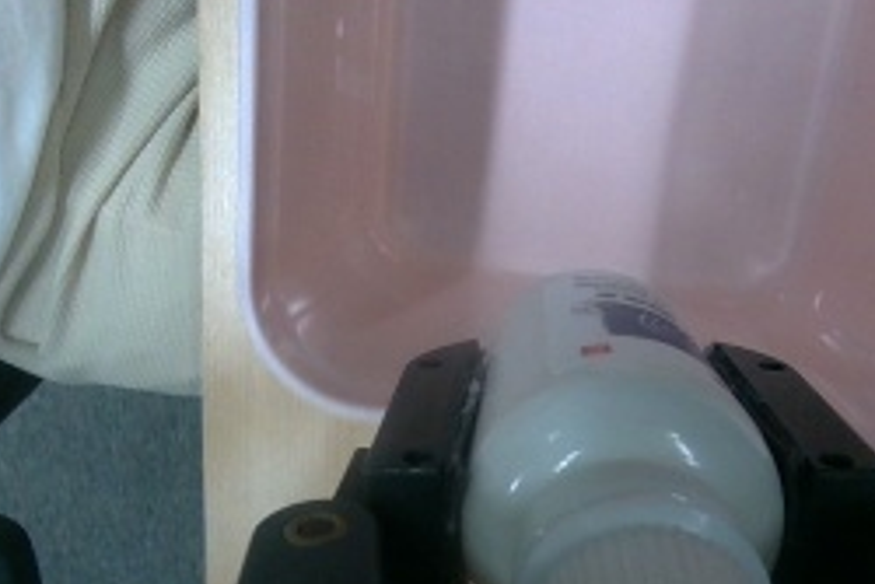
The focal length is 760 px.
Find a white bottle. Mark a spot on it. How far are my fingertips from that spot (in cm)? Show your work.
Where the fingertips would meet: pixel (577, 418), depth ≈ 11.2 cm
White bottle: pixel (624, 491), depth ≈ 6.8 cm
Forward = object depth − fingertip depth = 6.8 − 11.2 = -4.4 cm
Right of the fingertips ≈ 0.1 cm
Down from the fingertips ≈ 0.4 cm
Distance = √(forward² + right² + down²) = √((-4.4)² + 0.1² + 0.4²) = 4.4 cm
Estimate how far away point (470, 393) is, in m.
0.09
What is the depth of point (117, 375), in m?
0.33
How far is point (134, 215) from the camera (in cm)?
29.1
